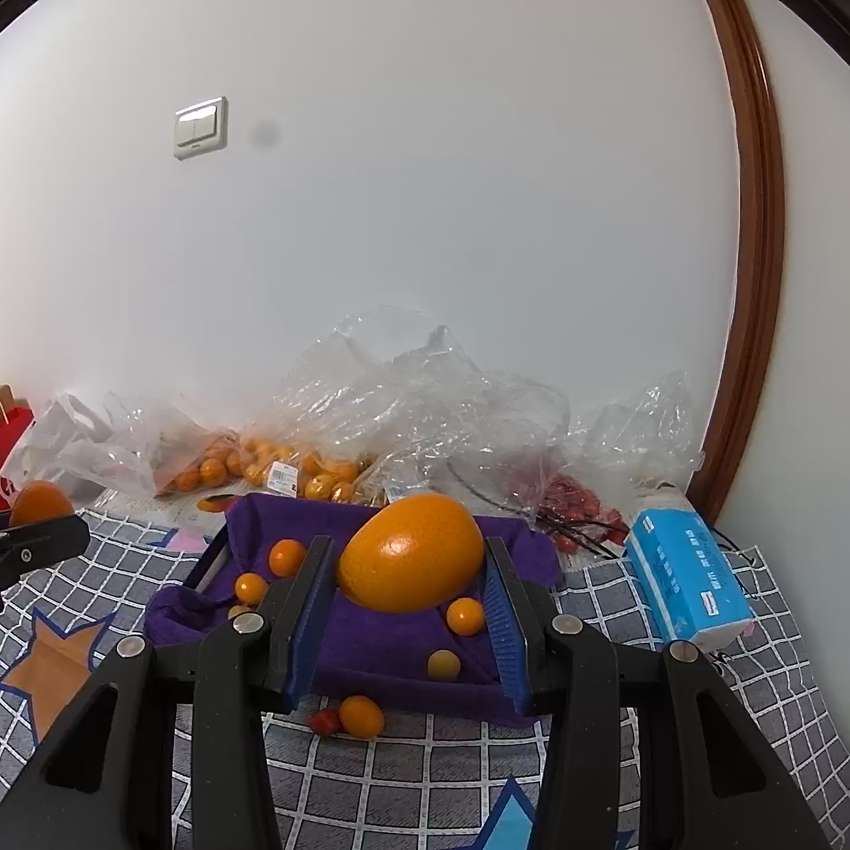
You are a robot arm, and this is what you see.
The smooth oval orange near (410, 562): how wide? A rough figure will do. 4 centimeters
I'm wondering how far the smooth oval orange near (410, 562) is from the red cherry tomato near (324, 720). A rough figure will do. 23 centimeters
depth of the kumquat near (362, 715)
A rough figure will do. 24 centimeters
